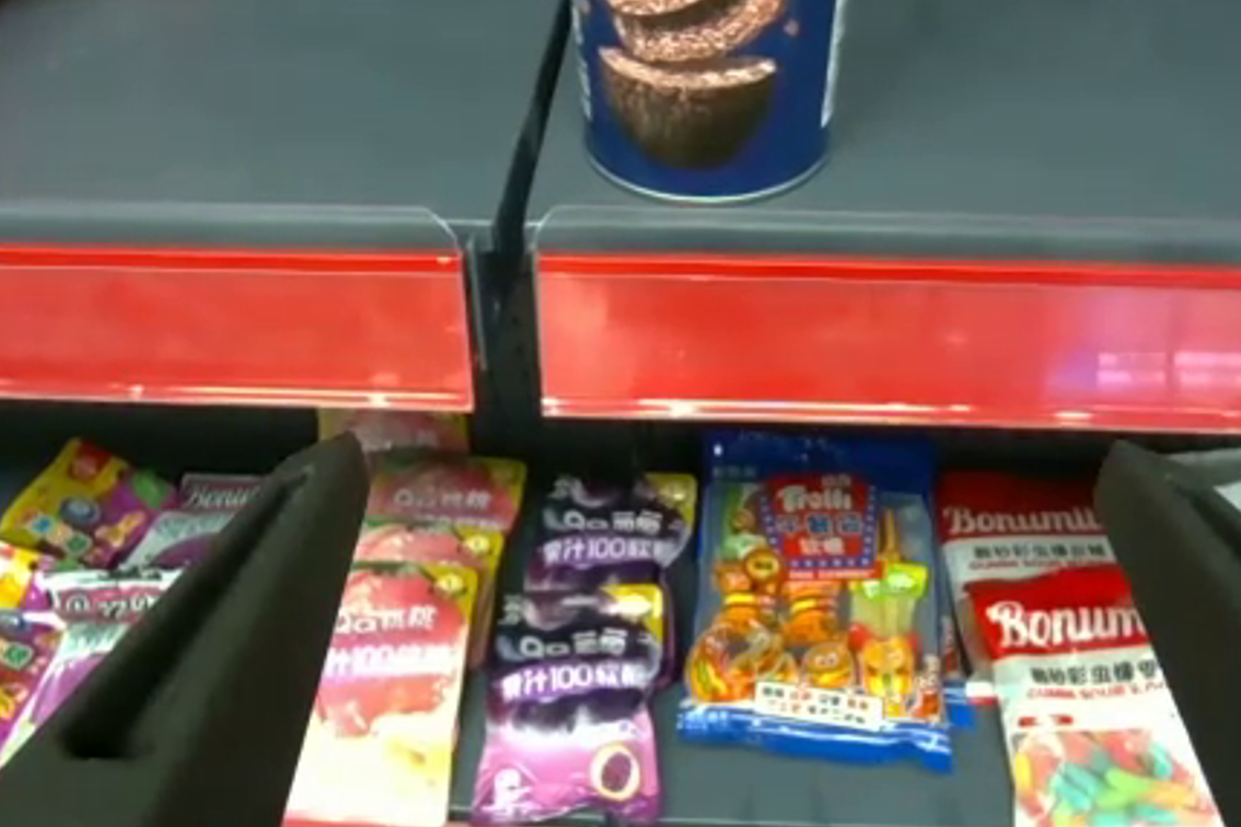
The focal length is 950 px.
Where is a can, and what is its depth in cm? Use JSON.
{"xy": [710, 50], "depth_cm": 20.3}
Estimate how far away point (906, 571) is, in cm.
60.7
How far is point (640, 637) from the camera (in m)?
0.600
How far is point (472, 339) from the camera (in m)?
0.237
